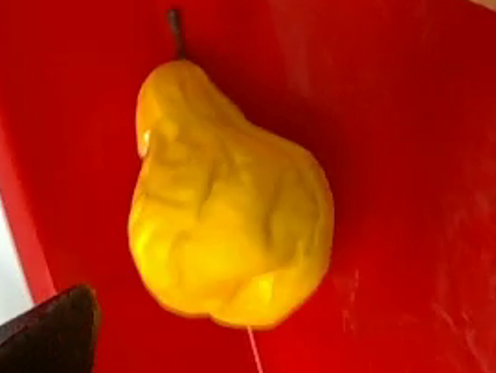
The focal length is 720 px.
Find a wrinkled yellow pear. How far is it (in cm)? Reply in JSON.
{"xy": [226, 214], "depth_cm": 19.2}
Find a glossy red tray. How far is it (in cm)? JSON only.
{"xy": [450, 370], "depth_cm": 22.6}
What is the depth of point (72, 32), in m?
0.221
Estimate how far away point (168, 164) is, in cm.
19.9
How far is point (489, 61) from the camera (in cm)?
19.3
